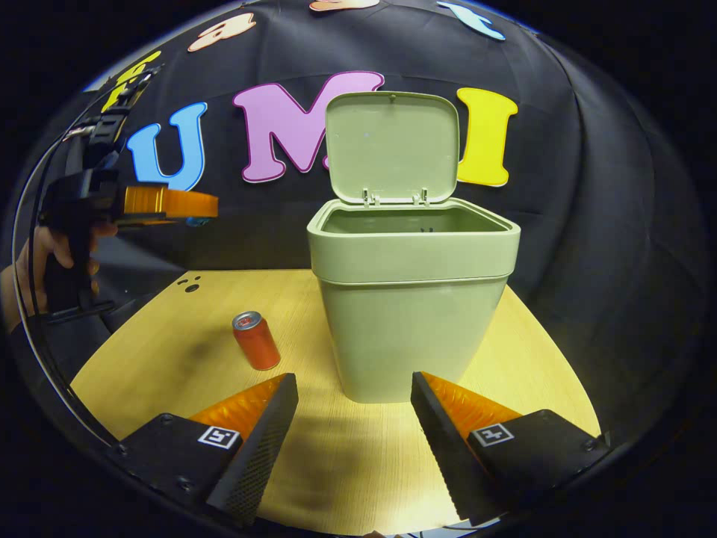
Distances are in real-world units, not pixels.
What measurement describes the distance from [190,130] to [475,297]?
28.40 inches

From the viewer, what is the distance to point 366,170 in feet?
1.04

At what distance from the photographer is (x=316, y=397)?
319 millimetres

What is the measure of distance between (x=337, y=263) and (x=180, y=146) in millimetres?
631

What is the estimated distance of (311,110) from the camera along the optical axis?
41.2 centimetres

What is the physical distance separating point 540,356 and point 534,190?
46.6 cm

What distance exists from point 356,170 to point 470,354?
0.31 metres

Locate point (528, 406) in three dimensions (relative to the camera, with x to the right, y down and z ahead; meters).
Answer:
(0.267, 0.237, 0.238)

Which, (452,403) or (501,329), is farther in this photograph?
(501,329)

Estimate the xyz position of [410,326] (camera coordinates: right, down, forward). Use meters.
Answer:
(0.049, 0.060, 0.214)

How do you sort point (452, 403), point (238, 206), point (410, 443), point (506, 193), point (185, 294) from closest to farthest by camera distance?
point (452, 403)
point (410, 443)
point (506, 193)
point (238, 206)
point (185, 294)

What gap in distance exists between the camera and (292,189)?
0.54 m

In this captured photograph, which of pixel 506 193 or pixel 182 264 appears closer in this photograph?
pixel 506 193

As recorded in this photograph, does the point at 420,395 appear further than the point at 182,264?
No

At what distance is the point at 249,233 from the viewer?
63.6cm

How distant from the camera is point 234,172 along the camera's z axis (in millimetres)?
504

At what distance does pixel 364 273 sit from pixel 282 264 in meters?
0.59

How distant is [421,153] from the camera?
0.30 meters

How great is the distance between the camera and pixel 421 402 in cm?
11.2

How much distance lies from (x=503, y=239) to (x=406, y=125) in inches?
9.16

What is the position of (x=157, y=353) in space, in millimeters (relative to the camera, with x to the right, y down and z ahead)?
(-458, 215, 368)

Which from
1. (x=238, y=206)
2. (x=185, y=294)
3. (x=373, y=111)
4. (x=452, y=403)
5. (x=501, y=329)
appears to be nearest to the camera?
(x=452, y=403)

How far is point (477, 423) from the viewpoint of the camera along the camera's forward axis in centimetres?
7.4
